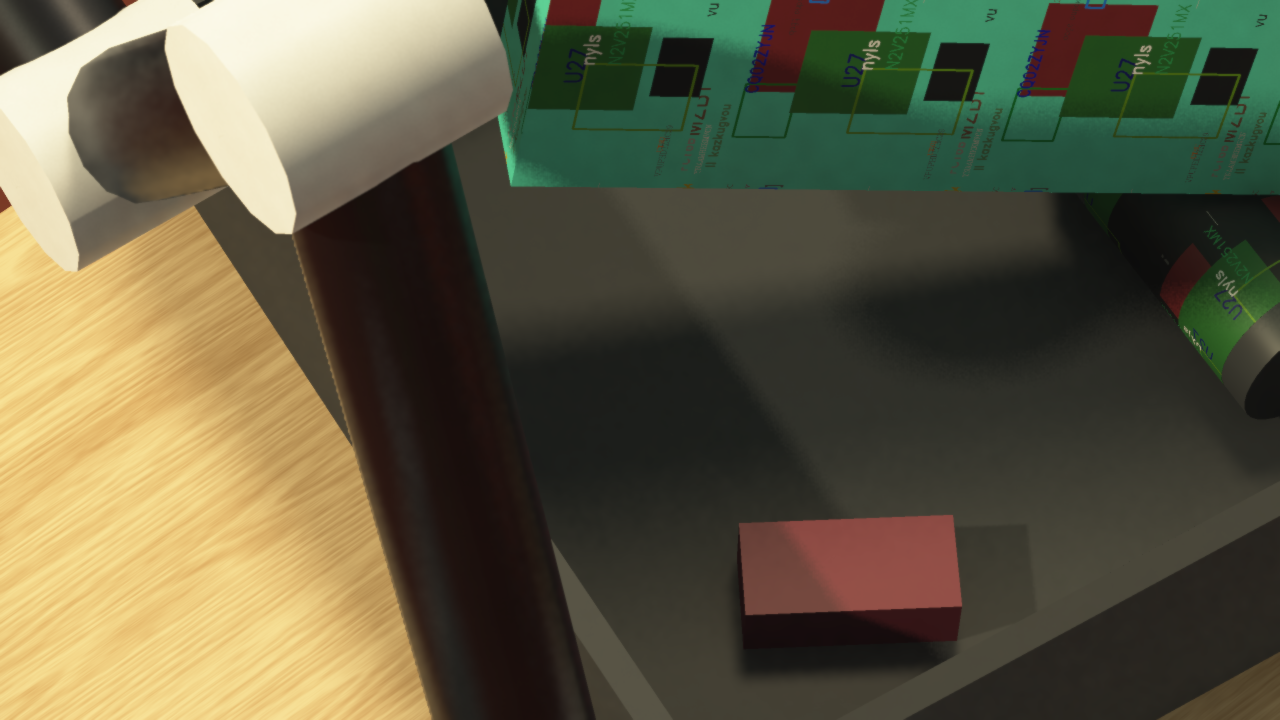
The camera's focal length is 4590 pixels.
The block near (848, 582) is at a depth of 1.7 metres.
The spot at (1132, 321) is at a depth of 1.8 metres.
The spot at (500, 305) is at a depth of 1.8 metres.
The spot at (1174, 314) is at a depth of 1.8 metres.
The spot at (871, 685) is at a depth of 1.7 metres.
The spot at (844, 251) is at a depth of 1.8 metres.
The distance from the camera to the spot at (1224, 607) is 1.7 metres.
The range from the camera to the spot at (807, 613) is 1.7 metres.
